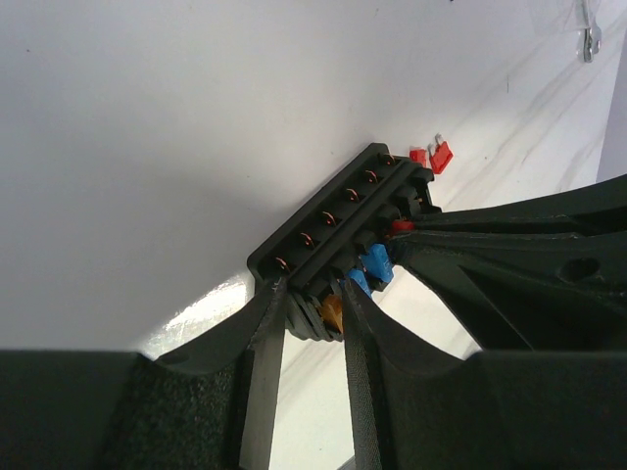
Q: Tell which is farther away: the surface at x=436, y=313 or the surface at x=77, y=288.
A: surface at x=436, y=313
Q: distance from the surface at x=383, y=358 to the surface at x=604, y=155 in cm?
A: 62.8
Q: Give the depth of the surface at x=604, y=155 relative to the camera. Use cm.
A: 53.7
